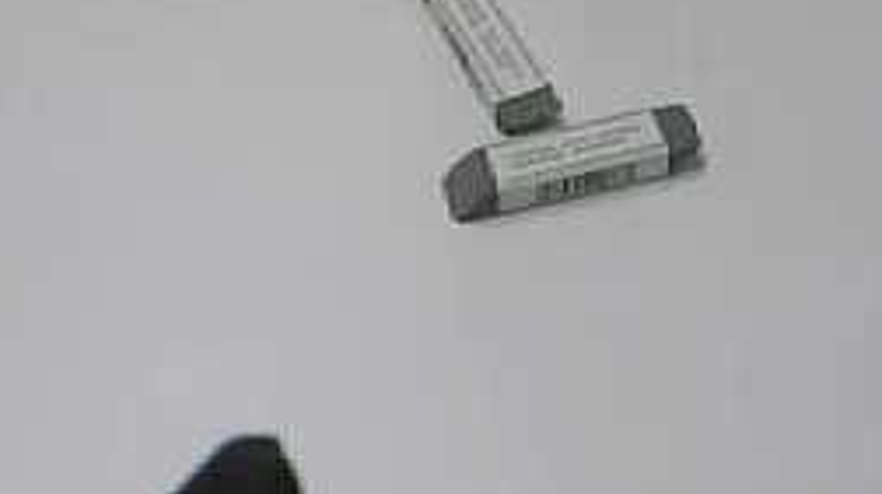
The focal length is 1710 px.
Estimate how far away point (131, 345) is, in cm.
39.8
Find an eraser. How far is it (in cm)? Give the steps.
Location: (635, 148)
Edge pixels: (445, 193), (697, 134)
Apparent size = √((697 − 445)² + (193 − 134)²) = 259 px
Actual size ≈ 6.5 cm
Depth = focal length × actual size ÷ apparent size = 1710 × 6.5 ÷ 259 = 42.9 cm
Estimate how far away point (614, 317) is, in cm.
40.9
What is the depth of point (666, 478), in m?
0.383
